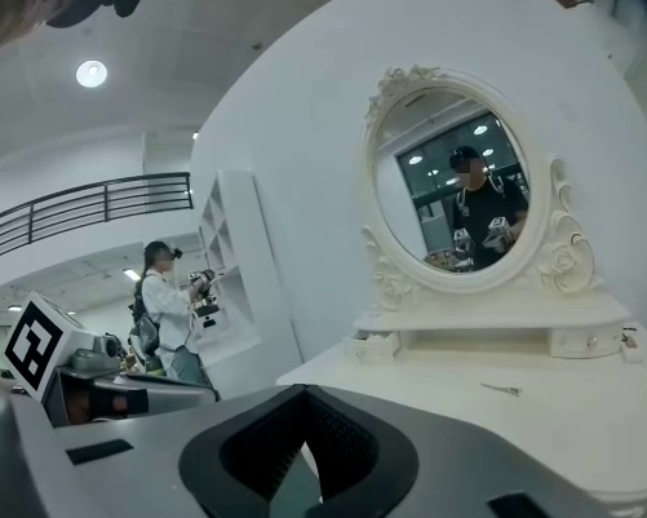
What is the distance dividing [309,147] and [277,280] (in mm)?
799

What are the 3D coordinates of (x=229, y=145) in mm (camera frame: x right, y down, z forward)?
(-838, -1064, 1586)

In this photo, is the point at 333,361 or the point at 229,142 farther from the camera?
the point at 229,142

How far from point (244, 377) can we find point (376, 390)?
0.900 metres

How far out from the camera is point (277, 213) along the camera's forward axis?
46.35 inches

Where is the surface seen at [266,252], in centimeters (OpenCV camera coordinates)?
(-36.9, -4.7, 124.7)

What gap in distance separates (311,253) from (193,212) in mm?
3244

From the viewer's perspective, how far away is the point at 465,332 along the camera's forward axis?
475 millimetres

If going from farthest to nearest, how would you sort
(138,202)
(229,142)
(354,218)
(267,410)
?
1. (138,202)
2. (229,142)
3. (354,218)
4. (267,410)

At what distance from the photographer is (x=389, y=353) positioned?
18.89 inches

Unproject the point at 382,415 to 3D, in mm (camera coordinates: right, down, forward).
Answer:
(24, 59, 59)

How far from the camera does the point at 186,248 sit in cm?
309.3

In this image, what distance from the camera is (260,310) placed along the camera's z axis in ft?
3.697

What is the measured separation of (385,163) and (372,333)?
57.1 cm

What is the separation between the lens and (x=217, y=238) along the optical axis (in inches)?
52.05

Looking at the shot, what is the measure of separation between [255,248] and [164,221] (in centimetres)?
282.7

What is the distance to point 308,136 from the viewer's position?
2.948 ft

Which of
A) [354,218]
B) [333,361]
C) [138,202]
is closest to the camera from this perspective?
[333,361]

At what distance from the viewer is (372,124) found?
60.3 centimetres

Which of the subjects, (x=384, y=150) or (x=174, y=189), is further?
(x=174, y=189)

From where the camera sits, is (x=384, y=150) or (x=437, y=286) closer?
(x=437, y=286)

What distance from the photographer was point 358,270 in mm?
793

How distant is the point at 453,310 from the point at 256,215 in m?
1.207
